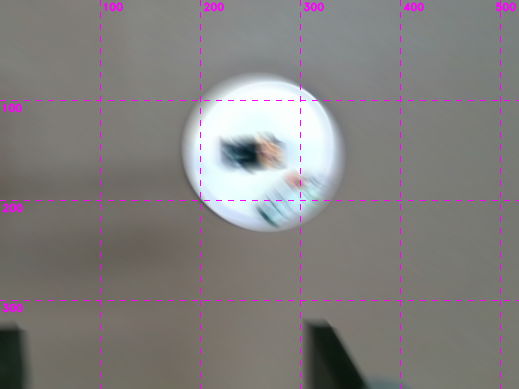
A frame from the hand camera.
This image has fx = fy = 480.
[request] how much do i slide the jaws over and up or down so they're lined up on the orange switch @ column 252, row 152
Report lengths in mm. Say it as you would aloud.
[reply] Right: eighty millimetres, then up: nineteen millimetres.
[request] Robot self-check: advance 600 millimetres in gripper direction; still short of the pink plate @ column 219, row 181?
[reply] No.
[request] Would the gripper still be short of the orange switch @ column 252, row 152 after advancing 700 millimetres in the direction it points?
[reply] No.
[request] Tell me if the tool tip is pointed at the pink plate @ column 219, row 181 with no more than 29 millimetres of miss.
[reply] No.
